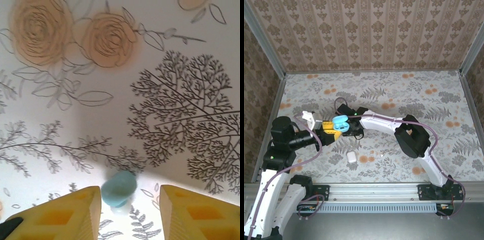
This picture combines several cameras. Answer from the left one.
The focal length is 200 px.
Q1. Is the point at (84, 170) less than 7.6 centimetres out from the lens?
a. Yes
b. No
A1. b

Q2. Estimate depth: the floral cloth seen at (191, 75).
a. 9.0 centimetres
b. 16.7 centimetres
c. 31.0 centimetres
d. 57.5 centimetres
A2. a

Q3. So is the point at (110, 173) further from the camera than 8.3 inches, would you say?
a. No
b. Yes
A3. a

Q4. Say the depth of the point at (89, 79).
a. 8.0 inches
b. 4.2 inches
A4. b

